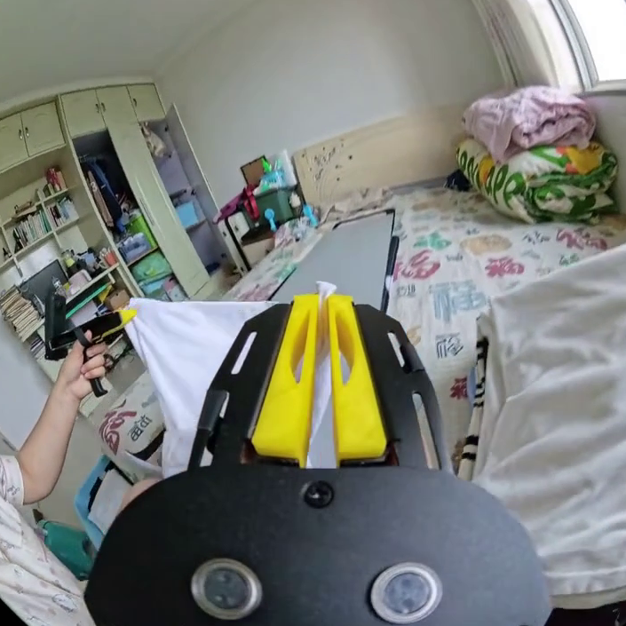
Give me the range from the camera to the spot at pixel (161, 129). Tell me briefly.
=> 2.77 m, roughly.
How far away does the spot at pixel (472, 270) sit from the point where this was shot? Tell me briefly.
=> 0.81 m or so.
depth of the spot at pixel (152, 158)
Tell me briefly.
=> I'd estimate 2.67 m.
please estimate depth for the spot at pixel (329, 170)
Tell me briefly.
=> 2.50 m or so.
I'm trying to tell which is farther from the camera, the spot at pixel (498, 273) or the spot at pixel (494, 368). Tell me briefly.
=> The spot at pixel (498, 273) is further away.
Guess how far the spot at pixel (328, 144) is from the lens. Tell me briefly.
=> That's 2.37 m.
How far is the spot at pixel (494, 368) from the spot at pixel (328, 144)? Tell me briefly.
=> roughly 2.80 m
